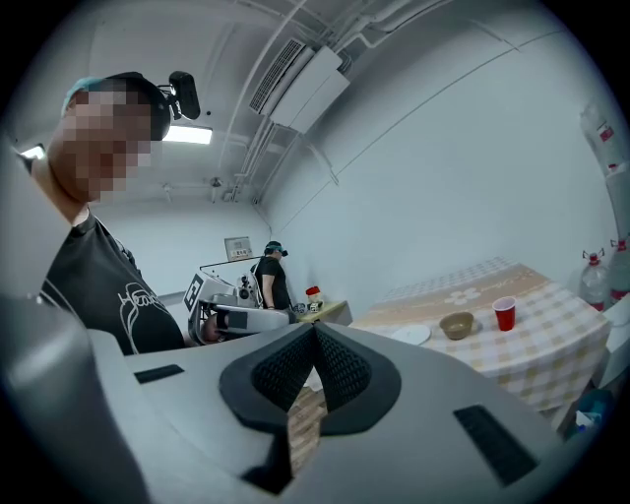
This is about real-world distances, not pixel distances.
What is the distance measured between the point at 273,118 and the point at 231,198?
1.862m

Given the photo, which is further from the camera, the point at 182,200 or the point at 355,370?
the point at 182,200

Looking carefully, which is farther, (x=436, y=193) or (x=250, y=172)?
(x=250, y=172)

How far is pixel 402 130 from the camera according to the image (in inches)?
40.90

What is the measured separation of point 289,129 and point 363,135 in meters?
1.151

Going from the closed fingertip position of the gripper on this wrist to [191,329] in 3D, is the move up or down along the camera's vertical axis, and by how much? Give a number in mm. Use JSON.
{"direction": "down", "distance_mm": 58}

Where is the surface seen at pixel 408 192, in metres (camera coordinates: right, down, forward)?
(0.847, -0.515, 1.139)

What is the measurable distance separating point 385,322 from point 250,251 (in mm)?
2569

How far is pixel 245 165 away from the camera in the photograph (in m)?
2.151

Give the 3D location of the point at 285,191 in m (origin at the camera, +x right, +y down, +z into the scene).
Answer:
(-0.471, -1.033, 2.479)

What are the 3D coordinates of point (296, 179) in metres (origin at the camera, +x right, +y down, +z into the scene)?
(-0.255, -1.126, 2.224)

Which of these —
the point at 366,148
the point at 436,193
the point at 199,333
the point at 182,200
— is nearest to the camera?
the point at 199,333

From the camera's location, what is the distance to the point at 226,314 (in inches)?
6.87

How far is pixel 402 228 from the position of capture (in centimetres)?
123.0

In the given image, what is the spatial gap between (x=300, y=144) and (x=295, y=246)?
1664mm

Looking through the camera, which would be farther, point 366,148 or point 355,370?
point 366,148

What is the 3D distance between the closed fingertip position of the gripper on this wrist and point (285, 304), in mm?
1505

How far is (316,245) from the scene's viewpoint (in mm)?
2103

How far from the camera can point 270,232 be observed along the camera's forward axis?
3.083 meters

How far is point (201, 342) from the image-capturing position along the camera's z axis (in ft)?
0.489

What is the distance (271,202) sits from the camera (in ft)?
9.544

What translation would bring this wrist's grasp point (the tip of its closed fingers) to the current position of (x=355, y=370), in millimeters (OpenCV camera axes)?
(28, 7, -46)

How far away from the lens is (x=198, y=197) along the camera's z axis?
7.762 ft

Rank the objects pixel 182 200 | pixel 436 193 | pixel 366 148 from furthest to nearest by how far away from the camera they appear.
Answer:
1. pixel 182 200
2. pixel 366 148
3. pixel 436 193

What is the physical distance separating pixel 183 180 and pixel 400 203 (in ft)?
10.568

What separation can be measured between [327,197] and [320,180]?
0.272 m

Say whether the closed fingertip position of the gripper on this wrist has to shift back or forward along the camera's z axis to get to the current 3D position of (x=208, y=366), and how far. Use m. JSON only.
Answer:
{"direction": "back", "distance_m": 0.064}
